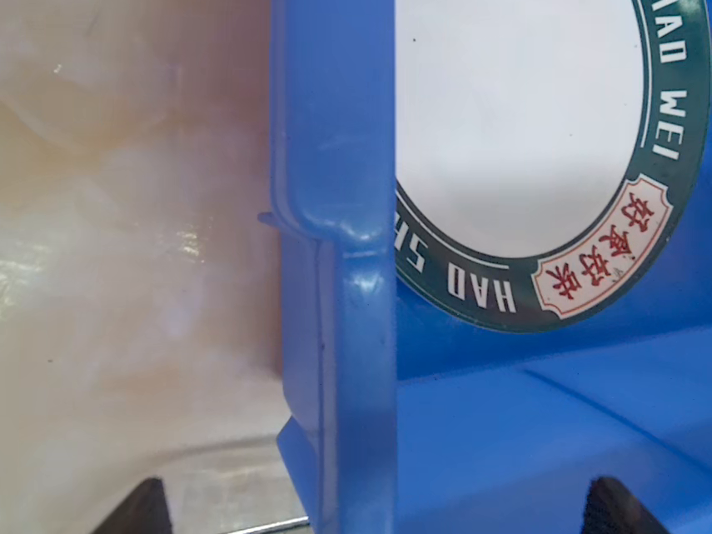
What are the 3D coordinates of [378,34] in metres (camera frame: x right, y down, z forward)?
(0.004, -0.038, 0.092)

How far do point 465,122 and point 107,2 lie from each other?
0.120 m

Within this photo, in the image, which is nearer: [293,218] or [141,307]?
[293,218]

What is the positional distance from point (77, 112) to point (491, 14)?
140 millimetres

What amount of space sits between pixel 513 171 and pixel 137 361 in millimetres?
141

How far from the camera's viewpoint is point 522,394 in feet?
0.668

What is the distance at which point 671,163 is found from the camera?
0.225 m

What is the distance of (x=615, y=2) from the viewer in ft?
0.688

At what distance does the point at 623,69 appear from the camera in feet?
0.710

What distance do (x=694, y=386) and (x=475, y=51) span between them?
0.466 ft

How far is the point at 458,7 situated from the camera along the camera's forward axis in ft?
0.602

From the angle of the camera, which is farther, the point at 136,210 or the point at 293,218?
the point at 136,210

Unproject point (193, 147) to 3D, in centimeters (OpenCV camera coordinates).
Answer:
(-5.1, -3.6, 17.6)

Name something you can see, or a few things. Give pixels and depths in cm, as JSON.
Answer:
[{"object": "green-rimmed lettered plate", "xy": [518, 68], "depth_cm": 19.8}]

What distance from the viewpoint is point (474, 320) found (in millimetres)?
197

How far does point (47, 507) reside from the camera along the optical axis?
0.178m

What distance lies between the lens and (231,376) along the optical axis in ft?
0.631

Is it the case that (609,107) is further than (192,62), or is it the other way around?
(609,107)
